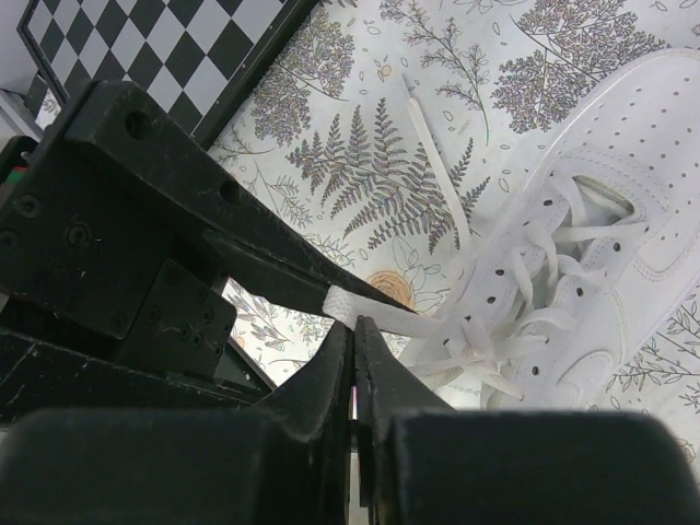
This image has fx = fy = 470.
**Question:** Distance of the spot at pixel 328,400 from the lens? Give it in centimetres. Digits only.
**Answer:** 8.2

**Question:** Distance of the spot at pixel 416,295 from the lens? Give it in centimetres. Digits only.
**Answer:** 31.9

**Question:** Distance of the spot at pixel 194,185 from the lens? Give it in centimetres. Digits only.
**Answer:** 13.6

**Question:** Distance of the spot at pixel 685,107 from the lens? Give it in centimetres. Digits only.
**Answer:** 20.1

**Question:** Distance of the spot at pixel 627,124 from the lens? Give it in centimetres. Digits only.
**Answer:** 20.8

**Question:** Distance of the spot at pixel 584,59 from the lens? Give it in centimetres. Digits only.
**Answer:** 27.1

